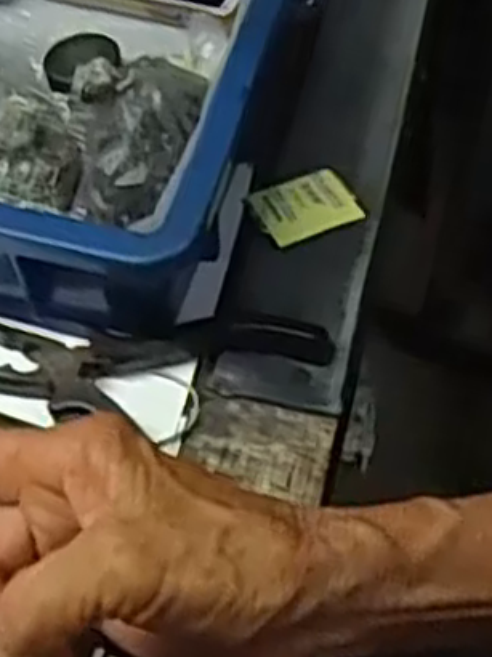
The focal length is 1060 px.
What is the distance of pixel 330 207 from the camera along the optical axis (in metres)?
0.480

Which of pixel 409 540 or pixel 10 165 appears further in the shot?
pixel 10 165

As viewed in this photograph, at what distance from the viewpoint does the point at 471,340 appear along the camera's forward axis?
1273 mm

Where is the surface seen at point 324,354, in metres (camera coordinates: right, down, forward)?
(0.031, 0.010, 0.425)

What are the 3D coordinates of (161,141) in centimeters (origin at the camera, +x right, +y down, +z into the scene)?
(-3.4, -7.5, 42.4)

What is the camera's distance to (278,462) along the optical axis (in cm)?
40.5

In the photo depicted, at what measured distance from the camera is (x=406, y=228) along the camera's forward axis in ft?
4.820

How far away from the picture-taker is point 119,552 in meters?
0.272

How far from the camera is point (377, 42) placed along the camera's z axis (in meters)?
0.575

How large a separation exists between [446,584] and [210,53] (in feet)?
0.939

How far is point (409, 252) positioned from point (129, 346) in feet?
3.646

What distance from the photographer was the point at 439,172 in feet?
4.668

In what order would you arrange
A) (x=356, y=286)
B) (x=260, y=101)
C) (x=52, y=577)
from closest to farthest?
(x=52, y=577) → (x=356, y=286) → (x=260, y=101)

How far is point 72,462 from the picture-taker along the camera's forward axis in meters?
0.303

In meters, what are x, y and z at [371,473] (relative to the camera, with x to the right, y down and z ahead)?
(0.135, 0.155, 1.195)

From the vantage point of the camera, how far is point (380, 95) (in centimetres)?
54.4

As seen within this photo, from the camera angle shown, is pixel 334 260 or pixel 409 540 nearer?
pixel 409 540

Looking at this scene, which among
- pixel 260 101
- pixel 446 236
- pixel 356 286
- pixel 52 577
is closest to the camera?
pixel 52 577

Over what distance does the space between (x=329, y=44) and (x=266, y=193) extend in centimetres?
13.1

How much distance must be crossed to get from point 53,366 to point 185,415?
5.5 centimetres

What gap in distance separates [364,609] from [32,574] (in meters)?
0.090

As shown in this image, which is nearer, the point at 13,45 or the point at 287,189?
the point at 287,189

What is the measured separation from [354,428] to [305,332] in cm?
81.6
